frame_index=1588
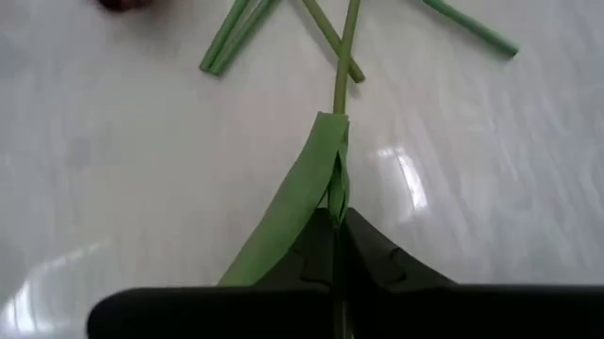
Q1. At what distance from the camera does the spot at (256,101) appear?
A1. 13.5 cm

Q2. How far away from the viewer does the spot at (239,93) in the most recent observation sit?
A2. 13.7 cm

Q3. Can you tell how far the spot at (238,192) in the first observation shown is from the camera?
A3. 12.7 cm

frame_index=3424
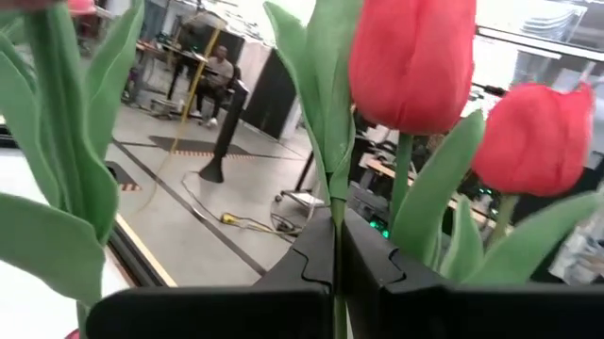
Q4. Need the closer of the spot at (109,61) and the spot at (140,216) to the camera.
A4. the spot at (109,61)

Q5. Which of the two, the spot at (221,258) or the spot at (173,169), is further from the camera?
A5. the spot at (173,169)

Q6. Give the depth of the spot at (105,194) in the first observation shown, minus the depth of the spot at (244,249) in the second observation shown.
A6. -208.3 cm

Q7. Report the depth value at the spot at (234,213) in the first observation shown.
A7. 12.5 cm

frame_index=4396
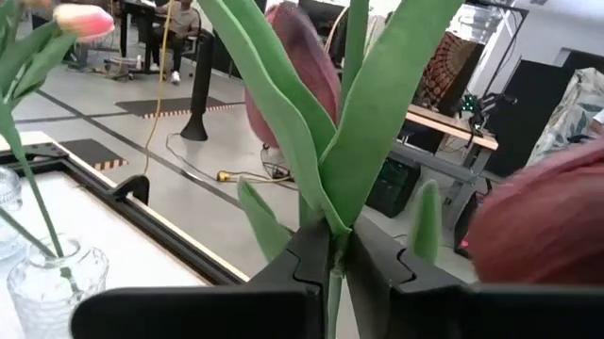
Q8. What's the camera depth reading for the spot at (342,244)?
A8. 9.1 cm

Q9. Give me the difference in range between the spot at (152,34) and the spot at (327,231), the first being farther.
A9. 417.9 cm

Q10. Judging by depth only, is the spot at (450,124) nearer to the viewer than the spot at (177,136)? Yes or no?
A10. yes

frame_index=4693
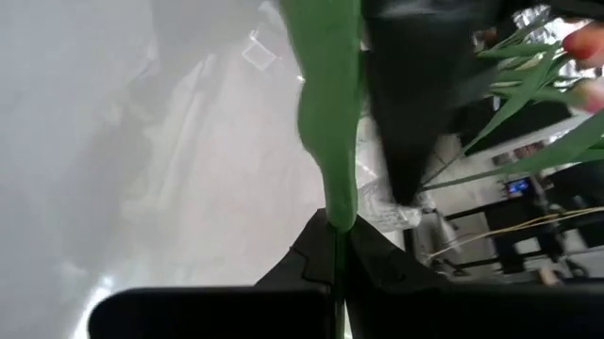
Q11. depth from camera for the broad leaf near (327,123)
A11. 8.8 cm

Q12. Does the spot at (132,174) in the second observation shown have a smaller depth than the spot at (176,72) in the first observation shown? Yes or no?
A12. no

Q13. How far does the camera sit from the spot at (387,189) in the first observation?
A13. 12.0 cm

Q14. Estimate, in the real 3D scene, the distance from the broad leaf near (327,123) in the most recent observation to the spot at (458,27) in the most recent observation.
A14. 4.9 cm

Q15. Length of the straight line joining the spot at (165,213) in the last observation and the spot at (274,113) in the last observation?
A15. 18.6 cm

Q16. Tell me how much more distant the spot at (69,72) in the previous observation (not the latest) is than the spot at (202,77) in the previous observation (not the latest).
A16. 100.3 cm

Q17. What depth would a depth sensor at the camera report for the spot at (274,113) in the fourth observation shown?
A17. 36.4 cm

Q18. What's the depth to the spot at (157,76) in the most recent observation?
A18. 25.7 cm

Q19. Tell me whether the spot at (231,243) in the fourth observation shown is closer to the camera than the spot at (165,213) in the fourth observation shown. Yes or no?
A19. no

